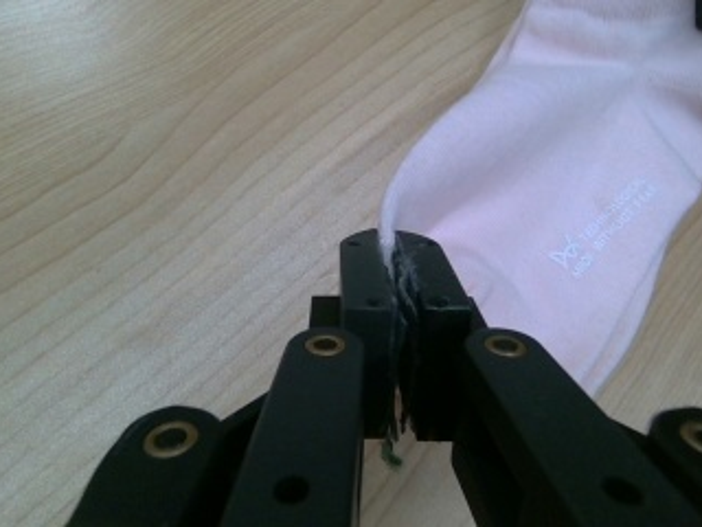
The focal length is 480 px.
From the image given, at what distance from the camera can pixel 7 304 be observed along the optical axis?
115mm

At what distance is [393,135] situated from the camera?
0.510 feet

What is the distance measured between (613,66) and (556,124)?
4.2 cm

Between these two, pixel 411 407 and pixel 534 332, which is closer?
pixel 411 407

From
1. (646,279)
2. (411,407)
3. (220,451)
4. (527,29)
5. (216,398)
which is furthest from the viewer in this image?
(527,29)

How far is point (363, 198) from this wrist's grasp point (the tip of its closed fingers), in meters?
0.04

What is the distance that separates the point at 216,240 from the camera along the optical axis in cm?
13.1

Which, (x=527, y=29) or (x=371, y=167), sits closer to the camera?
(x=371, y=167)

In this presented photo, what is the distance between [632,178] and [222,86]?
0.14m

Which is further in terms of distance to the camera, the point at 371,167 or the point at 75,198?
the point at 371,167

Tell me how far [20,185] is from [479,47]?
0.520ft

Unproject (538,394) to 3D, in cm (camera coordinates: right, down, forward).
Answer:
(2.5, 1.7, 6.3)

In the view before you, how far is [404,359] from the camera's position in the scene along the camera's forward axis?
8.6 cm

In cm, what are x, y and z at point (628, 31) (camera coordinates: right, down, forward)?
(9.7, -8.1, 16.8)

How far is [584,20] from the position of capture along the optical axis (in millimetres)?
167

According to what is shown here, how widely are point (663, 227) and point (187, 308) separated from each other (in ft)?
0.47

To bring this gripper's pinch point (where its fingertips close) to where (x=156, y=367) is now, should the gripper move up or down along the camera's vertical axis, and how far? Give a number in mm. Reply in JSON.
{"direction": "down", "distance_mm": 18}

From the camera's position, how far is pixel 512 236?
0.450ft

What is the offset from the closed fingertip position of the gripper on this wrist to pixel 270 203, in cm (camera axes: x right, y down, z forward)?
(-3.0, -2.5, 2.5)

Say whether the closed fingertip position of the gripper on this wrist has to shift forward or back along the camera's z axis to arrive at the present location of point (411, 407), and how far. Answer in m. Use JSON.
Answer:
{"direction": "back", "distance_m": 0.029}

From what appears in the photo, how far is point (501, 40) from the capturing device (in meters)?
0.18

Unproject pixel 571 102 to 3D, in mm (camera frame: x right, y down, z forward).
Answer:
(71, -52, 154)

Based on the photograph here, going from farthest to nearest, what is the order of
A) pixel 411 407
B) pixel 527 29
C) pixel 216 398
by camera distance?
pixel 527 29 → pixel 216 398 → pixel 411 407

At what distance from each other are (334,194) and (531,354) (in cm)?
8.6

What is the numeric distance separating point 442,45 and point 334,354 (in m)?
0.14

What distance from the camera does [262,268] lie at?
0.427 feet

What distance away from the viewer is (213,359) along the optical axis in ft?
0.39
